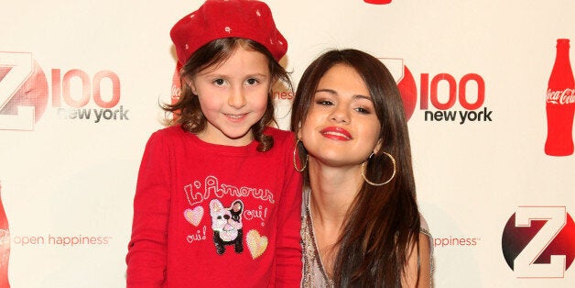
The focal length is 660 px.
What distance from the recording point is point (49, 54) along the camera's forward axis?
183cm

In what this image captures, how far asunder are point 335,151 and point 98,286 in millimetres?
852

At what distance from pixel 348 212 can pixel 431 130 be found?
19.4 inches

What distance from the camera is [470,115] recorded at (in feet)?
6.55

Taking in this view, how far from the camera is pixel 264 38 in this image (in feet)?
4.72

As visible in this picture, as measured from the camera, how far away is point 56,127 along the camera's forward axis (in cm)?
185

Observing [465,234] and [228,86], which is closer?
[228,86]

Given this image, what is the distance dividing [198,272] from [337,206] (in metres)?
0.42

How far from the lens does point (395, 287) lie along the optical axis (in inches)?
60.4

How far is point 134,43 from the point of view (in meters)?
1.86

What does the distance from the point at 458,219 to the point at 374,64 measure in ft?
2.31

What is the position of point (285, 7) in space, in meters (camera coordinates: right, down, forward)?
(-0.01, -0.39, 1.91)

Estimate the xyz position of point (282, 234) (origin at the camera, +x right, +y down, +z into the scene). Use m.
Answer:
(-0.01, 0.21, 1.56)

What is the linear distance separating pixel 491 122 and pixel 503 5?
0.36 meters

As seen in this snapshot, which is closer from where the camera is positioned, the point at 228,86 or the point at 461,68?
the point at 228,86

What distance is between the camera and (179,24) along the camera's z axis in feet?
4.89

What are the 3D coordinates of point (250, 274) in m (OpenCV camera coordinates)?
(-0.08, 0.29, 1.45)

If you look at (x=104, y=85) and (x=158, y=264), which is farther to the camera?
(x=104, y=85)

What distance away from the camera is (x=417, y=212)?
1598mm

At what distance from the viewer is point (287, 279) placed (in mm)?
1562

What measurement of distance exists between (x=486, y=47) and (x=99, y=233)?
1265 millimetres
